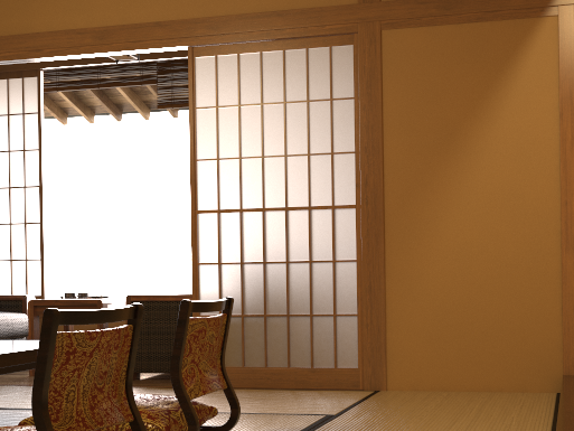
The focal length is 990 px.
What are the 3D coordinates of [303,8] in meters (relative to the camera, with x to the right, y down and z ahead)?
(0.09, -1.13, 5.53)

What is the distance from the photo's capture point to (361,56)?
541 cm

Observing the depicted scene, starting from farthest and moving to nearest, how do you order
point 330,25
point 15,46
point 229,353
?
point 229,353
point 15,46
point 330,25

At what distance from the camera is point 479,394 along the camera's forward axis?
502cm

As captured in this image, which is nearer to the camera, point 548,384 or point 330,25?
point 548,384

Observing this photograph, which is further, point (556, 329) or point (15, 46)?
point (15, 46)

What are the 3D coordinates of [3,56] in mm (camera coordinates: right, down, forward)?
(-1685, -941, 6035)

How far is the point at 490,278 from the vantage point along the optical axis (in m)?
5.16

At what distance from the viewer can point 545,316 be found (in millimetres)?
5074

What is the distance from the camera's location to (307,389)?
5435 millimetres

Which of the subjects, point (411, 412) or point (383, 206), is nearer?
point (411, 412)

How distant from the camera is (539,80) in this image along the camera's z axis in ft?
16.9

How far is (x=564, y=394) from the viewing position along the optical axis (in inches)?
166

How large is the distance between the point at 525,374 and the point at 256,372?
4.83ft

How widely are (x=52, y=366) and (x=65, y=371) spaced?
0.07 metres

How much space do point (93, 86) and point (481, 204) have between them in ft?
12.3

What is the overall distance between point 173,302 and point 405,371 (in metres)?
1.56

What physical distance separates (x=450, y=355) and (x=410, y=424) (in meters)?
1.22

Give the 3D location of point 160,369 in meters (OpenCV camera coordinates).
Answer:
(-0.77, 0.94, 6.03)

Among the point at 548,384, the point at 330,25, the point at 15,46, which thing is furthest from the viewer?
the point at 15,46

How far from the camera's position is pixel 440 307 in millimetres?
5227

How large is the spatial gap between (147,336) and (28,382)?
2.60ft

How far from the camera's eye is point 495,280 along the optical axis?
203 inches
